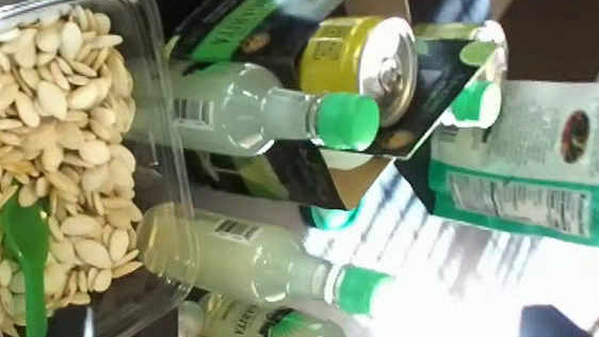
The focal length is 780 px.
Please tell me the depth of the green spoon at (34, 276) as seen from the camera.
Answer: ~0.36m
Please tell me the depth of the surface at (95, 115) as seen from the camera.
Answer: ~0.37m
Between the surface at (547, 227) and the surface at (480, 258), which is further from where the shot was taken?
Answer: the surface at (480, 258)
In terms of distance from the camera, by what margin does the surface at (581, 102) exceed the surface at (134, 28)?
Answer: ~0.33m
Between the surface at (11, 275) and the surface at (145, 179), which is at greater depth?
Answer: the surface at (145, 179)
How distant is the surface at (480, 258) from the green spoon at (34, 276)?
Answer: ~0.63m
